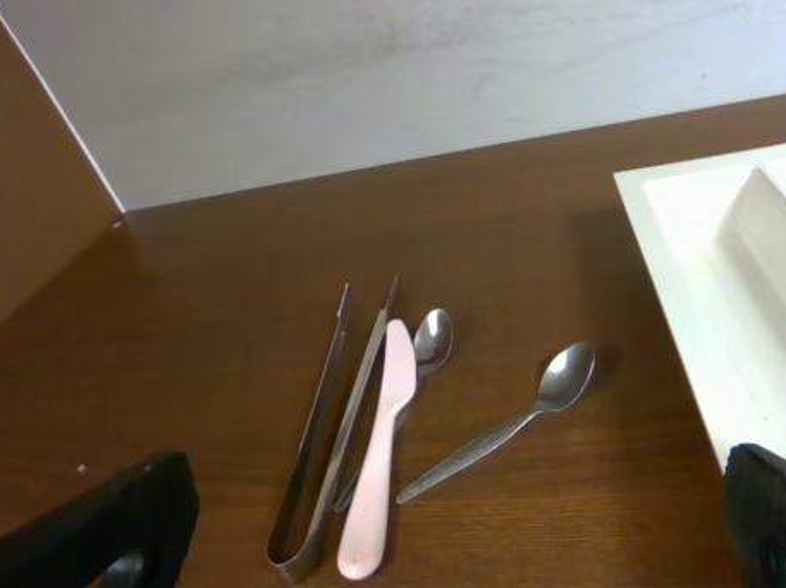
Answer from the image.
### Does nudging the white plastic utensil located at [367, 518] toward the right edge of the picture mean closing in on the spoon located at [566, 375] sideways?
A. no
B. yes
B. yes

### With x counting up from the image's left edge, would assigning the white plastic utensil located at [367, 518]'s x to the spoon located at [566, 375] by mistake give an x that is too large or too small?
A. too small
B. too large
A. too small

### If this photo were flipped upside down, would the white plastic utensil located at [367, 518] appear above the spoon located at [566, 375]?
A. no
B. yes
B. yes

